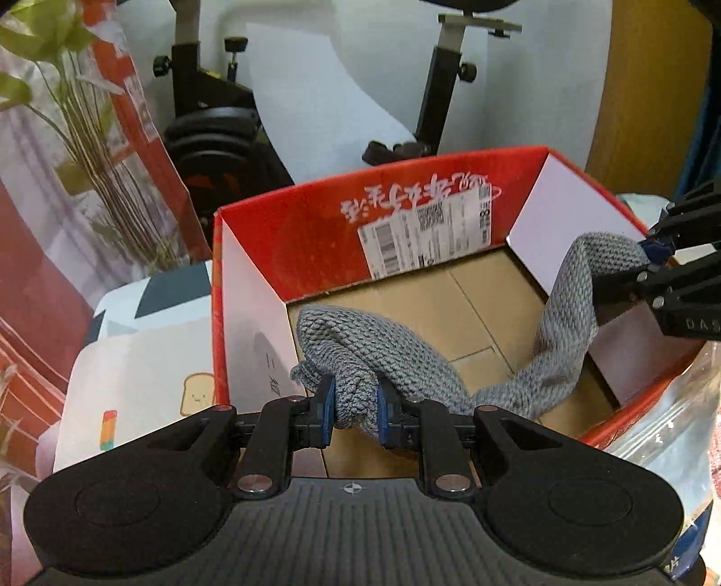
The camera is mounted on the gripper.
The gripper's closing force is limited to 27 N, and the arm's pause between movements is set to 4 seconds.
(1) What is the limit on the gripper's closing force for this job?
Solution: 27 N
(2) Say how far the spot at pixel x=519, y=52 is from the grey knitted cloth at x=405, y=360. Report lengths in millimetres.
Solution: 956 mm.
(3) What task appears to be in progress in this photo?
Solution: Two robotic grippers appear to be handling a grey knitted fabric item over an open container.
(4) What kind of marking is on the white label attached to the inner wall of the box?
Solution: The white label bears printed black barcodes.
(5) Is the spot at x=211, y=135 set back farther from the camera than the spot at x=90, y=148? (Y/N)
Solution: Y.
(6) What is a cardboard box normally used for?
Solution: A cardboard box is normally used for storing or transporting goods.
